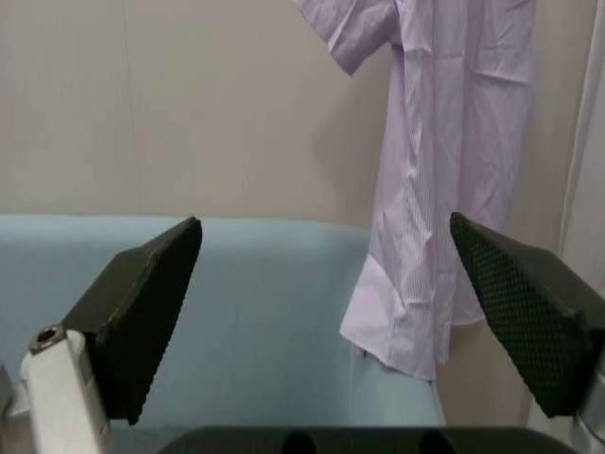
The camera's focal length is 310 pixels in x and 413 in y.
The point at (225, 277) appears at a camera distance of 28.5 inches.
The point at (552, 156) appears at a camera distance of 29.3 inches.
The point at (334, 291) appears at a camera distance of 27.7 inches.
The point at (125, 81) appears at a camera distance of 28.1 inches.
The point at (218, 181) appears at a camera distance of 29.8 inches.
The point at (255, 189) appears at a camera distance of 30.1 inches.
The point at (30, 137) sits 28.8 inches from the camera.
